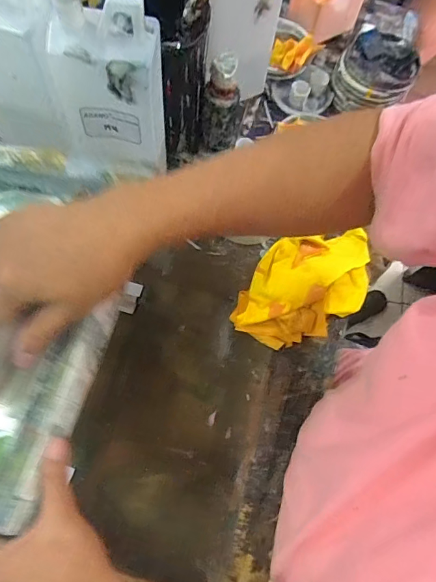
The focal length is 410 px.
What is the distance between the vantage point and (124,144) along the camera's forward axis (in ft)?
1.566

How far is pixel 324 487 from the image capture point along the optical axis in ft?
1.008

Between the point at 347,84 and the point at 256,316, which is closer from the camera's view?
the point at 256,316

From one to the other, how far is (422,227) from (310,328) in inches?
8.14

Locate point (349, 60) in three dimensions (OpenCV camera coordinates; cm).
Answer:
(17.8, -30.2, 64.9)

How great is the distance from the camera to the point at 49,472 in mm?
298

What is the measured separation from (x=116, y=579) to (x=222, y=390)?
9.24 inches

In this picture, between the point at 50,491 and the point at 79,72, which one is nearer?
the point at 50,491

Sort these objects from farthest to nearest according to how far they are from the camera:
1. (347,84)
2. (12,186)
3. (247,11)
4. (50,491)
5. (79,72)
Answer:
1. (347,84)
2. (247,11)
3. (12,186)
4. (79,72)
5. (50,491)

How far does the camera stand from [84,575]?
266mm

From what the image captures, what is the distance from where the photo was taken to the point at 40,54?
1.339 ft

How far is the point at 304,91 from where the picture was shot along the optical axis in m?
0.653

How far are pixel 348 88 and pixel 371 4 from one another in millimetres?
227

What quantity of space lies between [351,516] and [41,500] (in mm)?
234

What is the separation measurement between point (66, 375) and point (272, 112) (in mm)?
490

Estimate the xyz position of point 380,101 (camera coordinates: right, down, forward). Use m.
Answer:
(0.220, -0.245, 0.640)

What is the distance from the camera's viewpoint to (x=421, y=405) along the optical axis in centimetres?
24.4

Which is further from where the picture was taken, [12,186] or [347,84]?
[347,84]

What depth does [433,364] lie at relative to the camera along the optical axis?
0.252 m

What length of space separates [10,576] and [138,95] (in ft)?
1.400

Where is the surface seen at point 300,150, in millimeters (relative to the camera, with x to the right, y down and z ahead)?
(57, -92, 318)

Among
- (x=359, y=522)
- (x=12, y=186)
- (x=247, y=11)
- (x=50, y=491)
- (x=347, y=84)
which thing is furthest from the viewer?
(x=347, y=84)

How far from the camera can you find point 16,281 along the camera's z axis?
28.1cm
